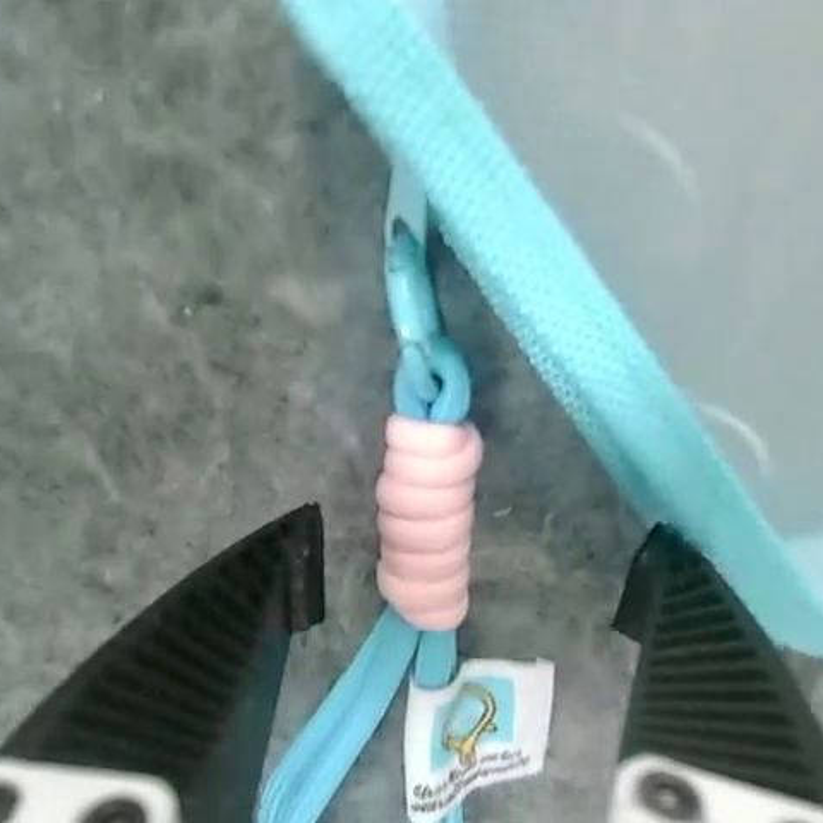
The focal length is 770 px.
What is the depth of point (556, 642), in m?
0.141
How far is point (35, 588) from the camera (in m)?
0.136
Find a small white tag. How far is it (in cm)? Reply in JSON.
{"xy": [474, 729], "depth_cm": 14.9}
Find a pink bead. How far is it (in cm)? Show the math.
Position in the image: (427, 520)
Opposite edges: (378, 519), (472, 527)
Apparent size = sqrt((472 - 378)^2 + (527 - 519)^2) = 94 px
True size ≈ 1.5 cm
Depth = focal length * true size / apparent size = 770 * 1.5 / 94 = 12.3 cm
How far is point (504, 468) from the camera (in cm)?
12.8
